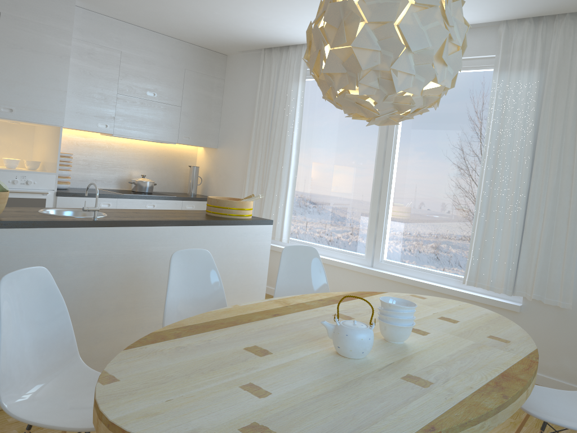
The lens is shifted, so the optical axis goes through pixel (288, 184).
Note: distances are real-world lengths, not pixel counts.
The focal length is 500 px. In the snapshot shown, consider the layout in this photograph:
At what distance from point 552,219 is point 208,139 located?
386cm

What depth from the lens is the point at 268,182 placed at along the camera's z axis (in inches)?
213

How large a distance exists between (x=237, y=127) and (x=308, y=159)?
1111 mm

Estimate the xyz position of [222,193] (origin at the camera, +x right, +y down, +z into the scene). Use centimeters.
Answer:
(-80, 11, 606)

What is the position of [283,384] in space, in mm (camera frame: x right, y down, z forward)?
(-16, 593, 1486)

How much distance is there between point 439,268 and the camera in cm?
431

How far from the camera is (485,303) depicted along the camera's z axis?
12.8 feet

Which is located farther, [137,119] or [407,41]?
[137,119]

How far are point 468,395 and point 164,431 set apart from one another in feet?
3.07

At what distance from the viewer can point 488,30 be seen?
404 cm

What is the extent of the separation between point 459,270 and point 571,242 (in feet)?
3.06

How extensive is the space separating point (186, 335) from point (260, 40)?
4.02 metres

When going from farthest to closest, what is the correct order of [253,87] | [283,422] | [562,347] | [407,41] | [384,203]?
[253,87] > [384,203] > [562,347] > [407,41] > [283,422]

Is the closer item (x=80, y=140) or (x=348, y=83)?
(x=348, y=83)

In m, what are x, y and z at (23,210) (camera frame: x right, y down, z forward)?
(-1.62, 0.16, 3.04)

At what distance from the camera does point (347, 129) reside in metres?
5.01

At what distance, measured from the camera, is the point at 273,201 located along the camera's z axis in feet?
17.5

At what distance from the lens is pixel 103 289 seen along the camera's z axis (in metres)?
3.02

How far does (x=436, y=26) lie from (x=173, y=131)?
4.30m

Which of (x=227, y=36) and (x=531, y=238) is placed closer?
(x=531, y=238)

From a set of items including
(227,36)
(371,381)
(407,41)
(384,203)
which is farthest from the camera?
(227,36)

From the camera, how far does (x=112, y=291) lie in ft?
10.1

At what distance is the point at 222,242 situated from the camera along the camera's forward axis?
371cm
